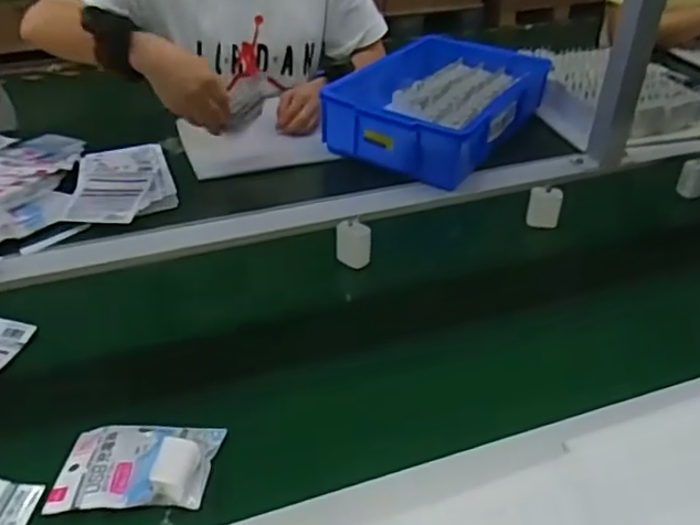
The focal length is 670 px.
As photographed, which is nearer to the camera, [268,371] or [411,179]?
[268,371]

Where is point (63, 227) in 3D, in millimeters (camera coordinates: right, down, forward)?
(-375, -46, 881)

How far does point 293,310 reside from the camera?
35.03 inches

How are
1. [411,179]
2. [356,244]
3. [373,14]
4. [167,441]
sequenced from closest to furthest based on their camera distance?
1. [167,441]
2. [356,244]
3. [411,179]
4. [373,14]

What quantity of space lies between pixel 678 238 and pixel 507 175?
0.29m

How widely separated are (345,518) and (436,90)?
2.446 ft

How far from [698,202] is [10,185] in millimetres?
982

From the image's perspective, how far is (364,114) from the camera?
3.201 feet

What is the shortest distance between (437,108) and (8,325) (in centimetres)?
66.6

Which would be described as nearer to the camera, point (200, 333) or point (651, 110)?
point (200, 333)

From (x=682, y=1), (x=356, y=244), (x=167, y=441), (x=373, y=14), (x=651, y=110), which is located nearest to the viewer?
(x=167, y=441)

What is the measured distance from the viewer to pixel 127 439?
597mm

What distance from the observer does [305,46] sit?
1211 millimetres

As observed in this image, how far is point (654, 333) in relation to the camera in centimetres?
107.2

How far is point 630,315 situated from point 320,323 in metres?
0.52

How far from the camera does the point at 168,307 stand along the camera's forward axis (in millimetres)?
865

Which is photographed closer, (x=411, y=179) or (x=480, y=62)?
(x=411, y=179)

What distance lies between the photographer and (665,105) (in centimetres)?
109.7

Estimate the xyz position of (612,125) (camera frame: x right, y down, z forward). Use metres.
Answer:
(0.387, -0.203, 0.995)

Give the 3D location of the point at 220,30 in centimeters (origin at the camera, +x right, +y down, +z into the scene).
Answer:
(-21.9, -39.2, 113.6)

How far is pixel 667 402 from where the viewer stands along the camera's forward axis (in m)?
0.65

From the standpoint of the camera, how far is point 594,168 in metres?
1.03

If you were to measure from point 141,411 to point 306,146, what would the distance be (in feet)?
1.62
